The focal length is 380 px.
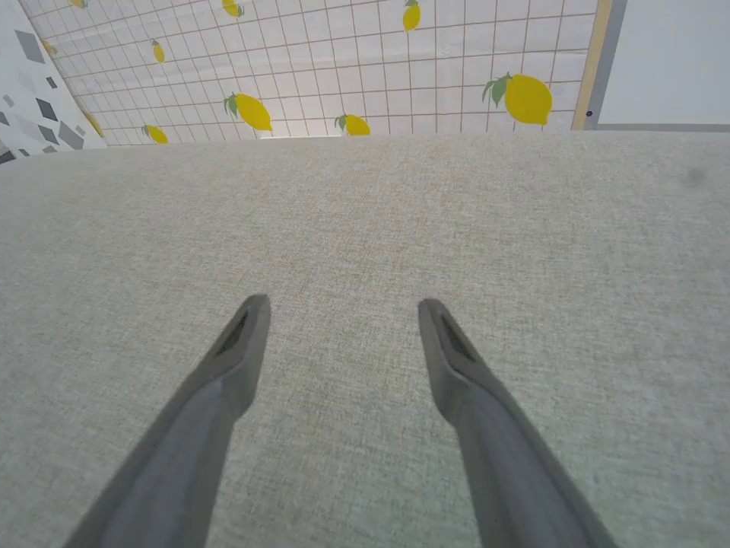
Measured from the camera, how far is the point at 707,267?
0.511ft

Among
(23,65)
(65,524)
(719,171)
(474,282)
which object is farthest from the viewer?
(23,65)

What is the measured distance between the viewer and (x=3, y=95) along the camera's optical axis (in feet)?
3.419

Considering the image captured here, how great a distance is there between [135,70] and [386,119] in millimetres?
639

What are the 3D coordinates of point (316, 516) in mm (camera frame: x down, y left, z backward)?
(69, 14, -106)

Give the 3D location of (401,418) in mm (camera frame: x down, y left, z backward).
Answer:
(47, -12, -123)

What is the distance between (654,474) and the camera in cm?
10.5

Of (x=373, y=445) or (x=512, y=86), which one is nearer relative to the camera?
(x=373, y=445)

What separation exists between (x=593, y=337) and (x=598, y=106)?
86.9 centimetres

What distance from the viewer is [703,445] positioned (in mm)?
108

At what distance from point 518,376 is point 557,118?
71.4cm

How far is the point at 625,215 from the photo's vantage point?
185 millimetres

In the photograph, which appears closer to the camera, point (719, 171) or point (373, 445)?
point (373, 445)

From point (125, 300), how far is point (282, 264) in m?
0.083

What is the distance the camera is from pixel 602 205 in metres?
0.193

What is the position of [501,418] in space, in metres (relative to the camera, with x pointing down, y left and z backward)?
(0.027, -0.025, -0.073)

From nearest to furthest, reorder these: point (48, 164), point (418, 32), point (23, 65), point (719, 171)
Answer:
1. point (719, 171)
2. point (48, 164)
3. point (418, 32)
4. point (23, 65)

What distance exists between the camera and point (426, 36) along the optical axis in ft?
2.184

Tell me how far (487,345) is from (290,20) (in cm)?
78.4

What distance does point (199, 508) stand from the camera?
5.9 cm

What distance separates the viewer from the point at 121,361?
0.503ft

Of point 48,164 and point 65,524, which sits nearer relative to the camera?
point 65,524

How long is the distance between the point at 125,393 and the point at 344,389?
0.089 meters
